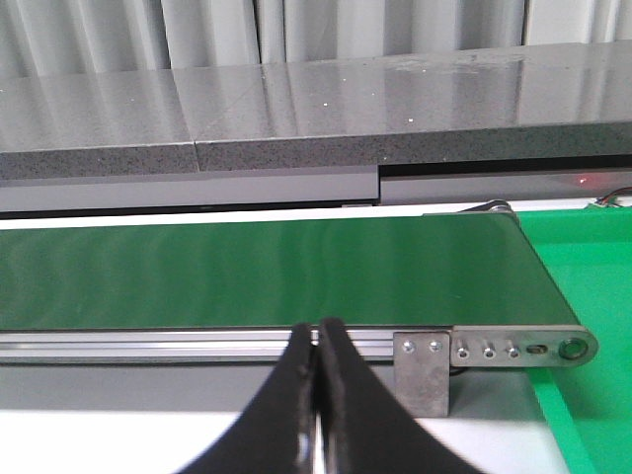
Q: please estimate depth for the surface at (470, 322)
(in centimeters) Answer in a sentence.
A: Looking through the camera, the surface at (470, 322) is about 28.6 cm away.
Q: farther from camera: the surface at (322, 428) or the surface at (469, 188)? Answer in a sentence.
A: Between the surface at (322, 428) and the surface at (469, 188), the one lying at greater depth is the surface at (469, 188).
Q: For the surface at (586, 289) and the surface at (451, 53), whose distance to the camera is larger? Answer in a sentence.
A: Of the surface at (586, 289) and the surface at (451, 53), the more remote from the camera is the surface at (451, 53).
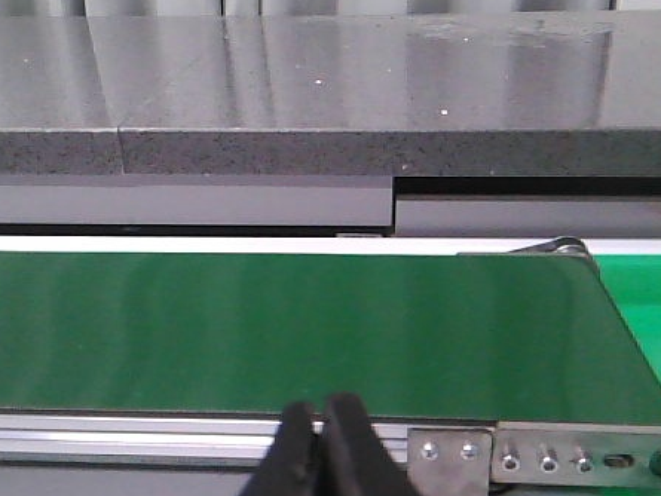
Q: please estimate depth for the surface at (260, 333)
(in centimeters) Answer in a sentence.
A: Looking through the camera, the surface at (260, 333) is about 35.3 cm away.
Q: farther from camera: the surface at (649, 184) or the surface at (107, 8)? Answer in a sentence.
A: Between the surface at (649, 184) and the surface at (107, 8), the one lying at greater depth is the surface at (107, 8).
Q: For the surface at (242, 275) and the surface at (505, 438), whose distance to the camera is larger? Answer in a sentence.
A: Of the surface at (242, 275) and the surface at (505, 438), the more remote from the camera is the surface at (242, 275).
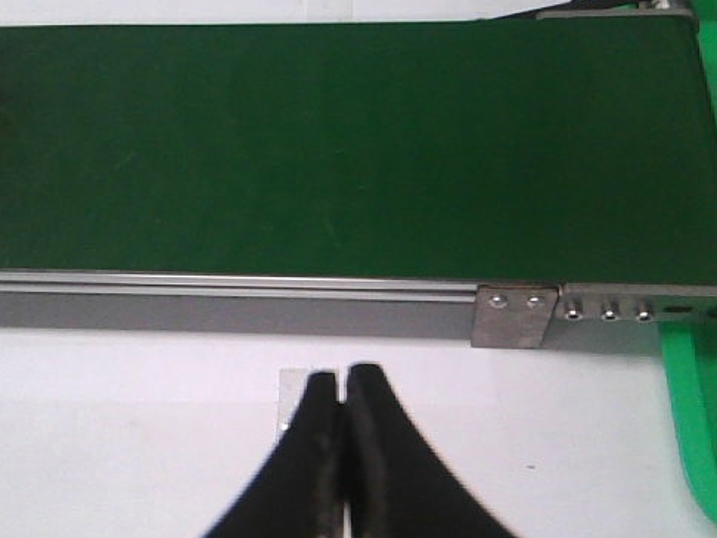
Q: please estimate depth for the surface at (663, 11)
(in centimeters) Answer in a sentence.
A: Looking through the camera, the surface at (663, 11) is about 35.7 cm away.
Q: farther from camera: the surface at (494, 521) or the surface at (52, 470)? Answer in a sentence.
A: Between the surface at (494, 521) and the surface at (52, 470), the one lying at greater depth is the surface at (52, 470).
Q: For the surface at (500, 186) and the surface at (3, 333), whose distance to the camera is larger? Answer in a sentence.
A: Of the surface at (500, 186) and the surface at (3, 333), the more remote from the camera is the surface at (3, 333).
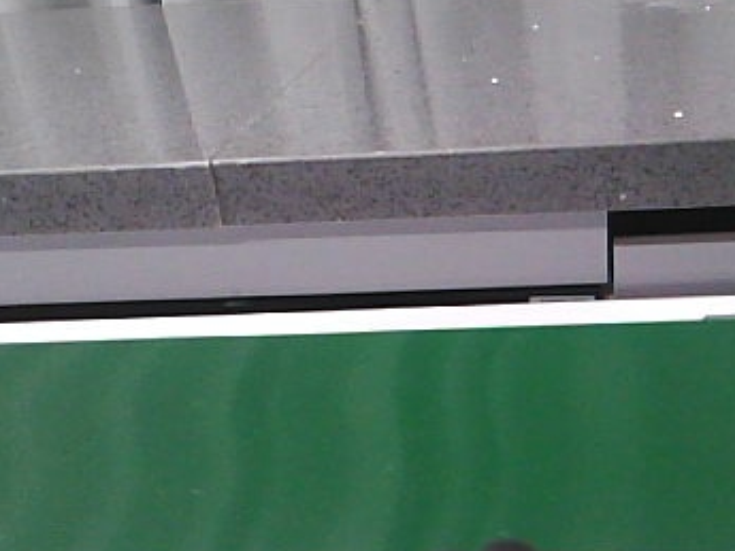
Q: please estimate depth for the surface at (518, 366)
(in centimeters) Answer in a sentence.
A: Looking through the camera, the surface at (518, 366) is about 38.9 cm away.
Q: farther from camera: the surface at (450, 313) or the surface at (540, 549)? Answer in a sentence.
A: Between the surface at (450, 313) and the surface at (540, 549), the one lying at greater depth is the surface at (450, 313).
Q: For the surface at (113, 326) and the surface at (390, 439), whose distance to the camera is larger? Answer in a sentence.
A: Of the surface at (113, 326) and the surface at (390, 439), the more remote from the camera is the surface at (113, 326).
